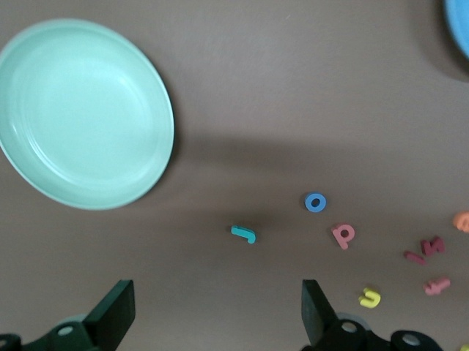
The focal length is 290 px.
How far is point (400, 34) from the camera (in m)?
0.299
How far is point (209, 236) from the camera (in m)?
0.365
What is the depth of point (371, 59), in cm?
30.6
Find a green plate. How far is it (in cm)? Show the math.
Pixel: (86, 123)
Opposite edges: (86, 21), (86, 208)
Size in the image = 208 - 21 = 187 px
Real size ≈ 20.0 cm
Depth = focal length * real size / size in the image = 290 * 20.0 / 187 = 31.0 cm
